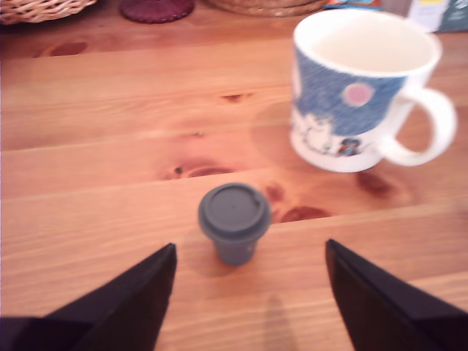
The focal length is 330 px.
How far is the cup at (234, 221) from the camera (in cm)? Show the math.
Physical size ≈ 3.3 cm
Opposite edges: (209, 237), (268, 202)
Apparent size = √((268 − 209)² + (237 − 202)²) = 69 px
Depth = focal length × physical size ÷ apparent size = 330 × 3.3 ÷ 69 = 15.8 cm
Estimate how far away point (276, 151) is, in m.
0.244
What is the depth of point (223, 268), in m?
0.181
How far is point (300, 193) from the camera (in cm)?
21.8
